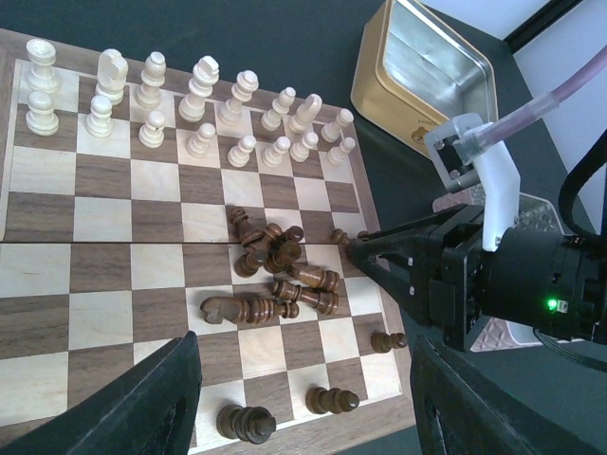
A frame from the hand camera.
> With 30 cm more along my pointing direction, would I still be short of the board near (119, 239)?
No.
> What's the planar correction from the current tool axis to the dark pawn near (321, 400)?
Right 0.3 in / down 5.0 in.
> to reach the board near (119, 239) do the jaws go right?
No.
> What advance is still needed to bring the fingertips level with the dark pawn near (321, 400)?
3.6 in.
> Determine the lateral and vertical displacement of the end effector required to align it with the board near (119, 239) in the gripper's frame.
Left 4.5 in / down 1.1 in.
